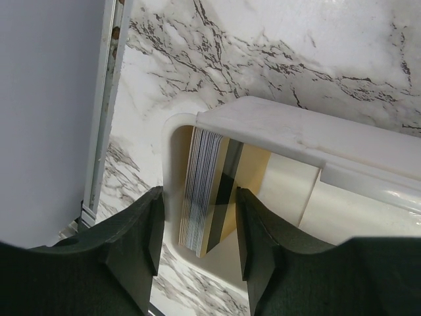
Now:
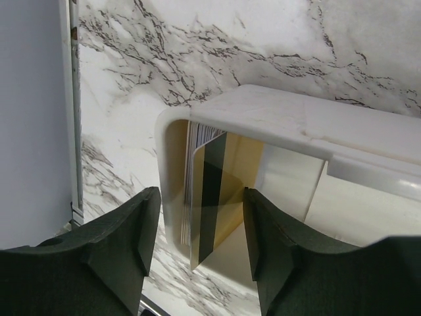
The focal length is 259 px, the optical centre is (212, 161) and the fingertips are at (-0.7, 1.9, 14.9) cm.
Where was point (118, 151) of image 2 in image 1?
[148, 155]
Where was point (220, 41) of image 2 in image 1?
[284, 57]
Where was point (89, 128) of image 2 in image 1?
[120, 130]
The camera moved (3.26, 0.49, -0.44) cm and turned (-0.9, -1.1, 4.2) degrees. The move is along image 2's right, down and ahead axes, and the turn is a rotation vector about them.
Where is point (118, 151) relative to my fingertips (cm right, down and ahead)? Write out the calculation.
Match in image 1: (148, 155)
Lens distortion: small
With the camera's turn undone = (148, 155) rotated by (0.9, 1.1, -4.2) degrees = (153, 155)
Parallax in x = 153 − 118 = 35 px
Pixels from centre = 153 − 212 = -59 px
Depth = (focal length × move right − pixels from centre × move ahead) ÷ parallax = (259 × 3.26 − (-59) × (-0.44)) ÷ 35 = (844.34 − 25.96) ÷ 35 = 818.38 ÷ 35 = 23.4 cm
Right of the camera = (x − centre x) × depth ÷ focal length = (118 − 212) × 23.4 ÷ 259 = -8.5 cm
Down from the camera = (y − centre y) × depth ÷ focal length = (151 − 161) × 23.4 ÷ 259 = -0.9 cm
Offset = (right, down, depth) − fingertips = (-8.5, -0.9, 23.4) − (-0.7, 1.9, 14.9) = (-7.8, -2.8, 8.5) cm
Would the fingertips close on that exact spot? no
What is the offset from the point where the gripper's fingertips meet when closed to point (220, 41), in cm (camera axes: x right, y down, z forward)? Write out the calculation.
Match in image 1: (284, 57)
Lens distortion: small
With the camera's turn undone = (284, 57) rotated by (0.9, 1.1, -4.2) degrees = (282, 46)
Parallax in x = 282 − 220 = 62 px
Pixels from centre = 282 − 212 = 70 px
Depth = (focal length × move right − pixels from centre × move ahead) ÷ parallax = (259 × 3.26 − 70 × (-0.44)) ÷ 62 = (844.34 − (-30.8)) ÷ 62 = 875.14 ÷ 62 = 14.1 cm
Right of the camera = (x − centre x) × depth ÷ focal length = (220 − 212) × 14.1 ÷ 259 = 0.4 cm
Down from the camera = (y − centre y) × depth ÷ focal length = (41 − 161) × 14.1 ÷ 259 = -6.5 cm
Offset = (right, down, depth) − fingertips = (0.4, -6.5, 14.1) − (-0.7, 1.9, 14.9) = (1.1, -8.4, -0.8) cm
Would the fingertips close on that exact spot? no
